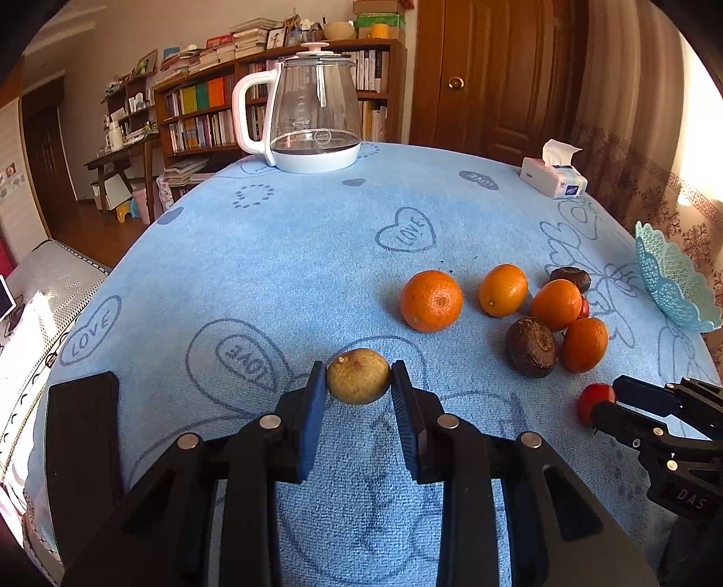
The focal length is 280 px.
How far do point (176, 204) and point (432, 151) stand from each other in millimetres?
456

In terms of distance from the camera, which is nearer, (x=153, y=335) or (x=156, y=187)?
(x=153, y=335)

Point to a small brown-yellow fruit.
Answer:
(358, 376)

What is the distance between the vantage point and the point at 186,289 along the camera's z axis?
19.1 centimetres

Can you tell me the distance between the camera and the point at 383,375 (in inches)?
4.49

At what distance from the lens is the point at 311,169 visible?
37.0cm

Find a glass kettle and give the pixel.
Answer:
(316, 122)

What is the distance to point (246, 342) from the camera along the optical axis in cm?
16.5

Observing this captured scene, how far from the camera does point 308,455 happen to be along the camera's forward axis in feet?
0.244

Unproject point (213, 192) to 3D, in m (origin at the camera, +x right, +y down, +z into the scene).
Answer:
(-0.190, -0.137, 0.309)

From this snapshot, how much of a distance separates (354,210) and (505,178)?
32.9 cm

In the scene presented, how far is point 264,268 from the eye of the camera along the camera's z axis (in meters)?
0.214

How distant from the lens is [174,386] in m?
0.133

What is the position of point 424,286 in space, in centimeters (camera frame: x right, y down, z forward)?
(4.0, -0.7, 16.4)

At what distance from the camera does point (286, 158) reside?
365 mm

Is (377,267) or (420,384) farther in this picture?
(377,267)

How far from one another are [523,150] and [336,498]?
4.967ft

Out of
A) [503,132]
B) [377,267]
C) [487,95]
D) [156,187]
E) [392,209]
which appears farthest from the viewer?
[156,187]

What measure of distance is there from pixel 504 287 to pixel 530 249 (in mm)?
132
